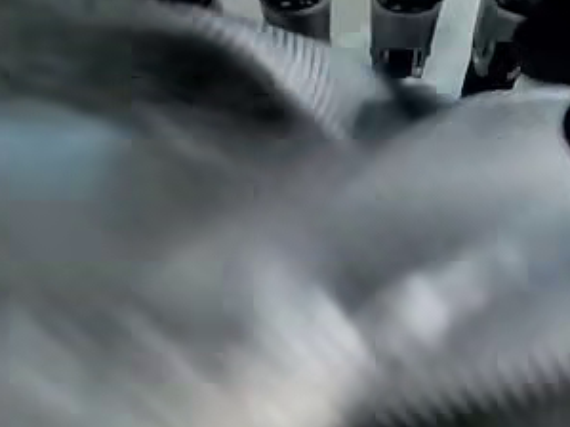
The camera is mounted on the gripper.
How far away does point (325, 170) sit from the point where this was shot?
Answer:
8.8cm
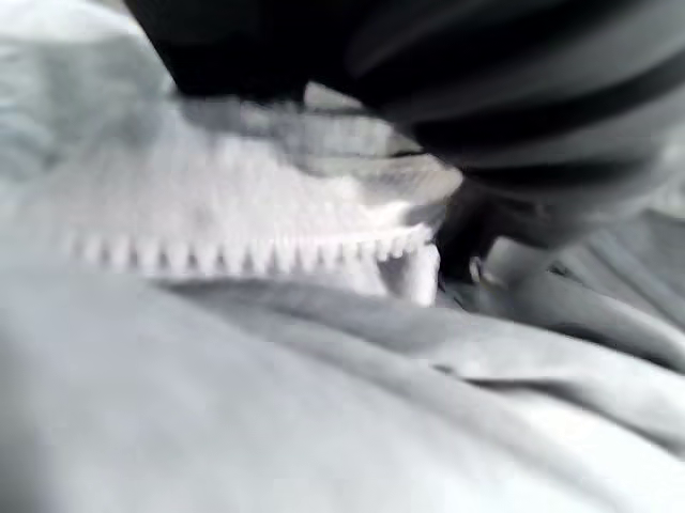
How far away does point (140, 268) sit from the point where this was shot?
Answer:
7.2cm
